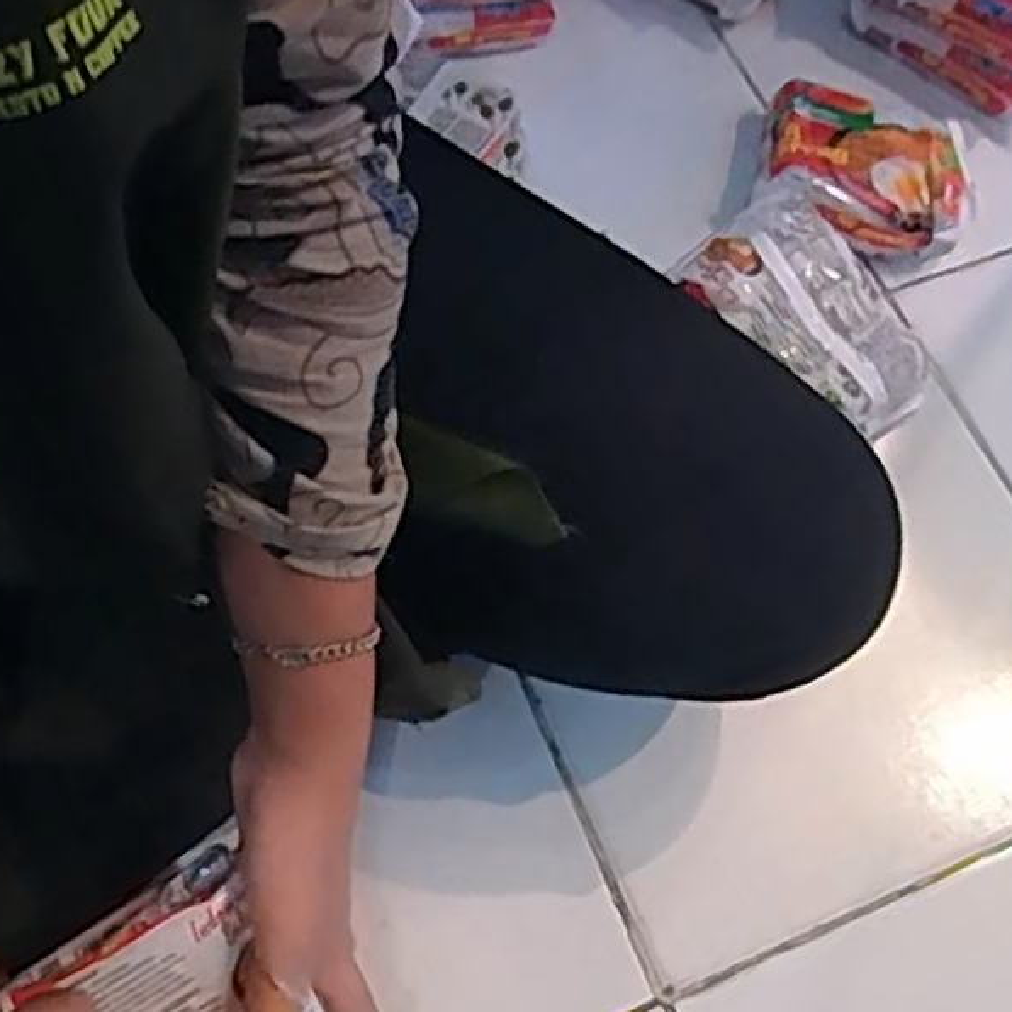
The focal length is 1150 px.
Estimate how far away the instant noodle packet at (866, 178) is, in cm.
71.8
